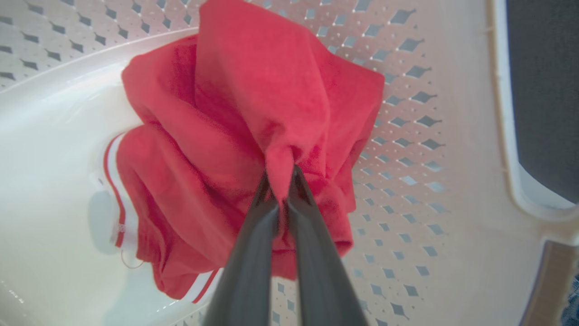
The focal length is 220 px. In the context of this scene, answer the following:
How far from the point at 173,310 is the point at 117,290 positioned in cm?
4.3

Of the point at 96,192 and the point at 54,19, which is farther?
the point at 96,192

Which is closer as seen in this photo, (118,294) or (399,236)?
(399,236)

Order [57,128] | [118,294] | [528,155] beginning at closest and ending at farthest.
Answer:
[57,128] < [118,294] < [528,155]

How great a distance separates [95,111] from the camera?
13.5 cm

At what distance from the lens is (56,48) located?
0.341 ft

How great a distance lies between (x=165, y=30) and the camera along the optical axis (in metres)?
0.127

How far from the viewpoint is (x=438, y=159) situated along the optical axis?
0.110 meters

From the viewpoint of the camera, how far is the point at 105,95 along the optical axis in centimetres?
13.5

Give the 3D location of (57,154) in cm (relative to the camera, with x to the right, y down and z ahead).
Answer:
(-14.8, -0.2, 13.2)

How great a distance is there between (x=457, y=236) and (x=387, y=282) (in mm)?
47

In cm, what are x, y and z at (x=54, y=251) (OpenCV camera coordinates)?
(-16.1, 6.5, 14.0)

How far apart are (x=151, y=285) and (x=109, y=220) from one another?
0.059 m

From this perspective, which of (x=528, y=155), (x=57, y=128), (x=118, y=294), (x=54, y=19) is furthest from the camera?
(x=528, y=155)

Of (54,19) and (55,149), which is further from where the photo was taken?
(55,149)

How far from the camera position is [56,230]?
0.140 m

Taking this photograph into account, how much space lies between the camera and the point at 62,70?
0.382 ft

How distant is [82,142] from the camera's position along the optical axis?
0.136 m

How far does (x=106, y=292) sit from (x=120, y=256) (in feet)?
0.095

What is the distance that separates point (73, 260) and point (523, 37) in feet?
1.344

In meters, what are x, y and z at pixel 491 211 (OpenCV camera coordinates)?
(0.094, 0.026, 0.099)

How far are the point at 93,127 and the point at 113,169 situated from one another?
1.14 inches

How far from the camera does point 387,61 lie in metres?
0.101
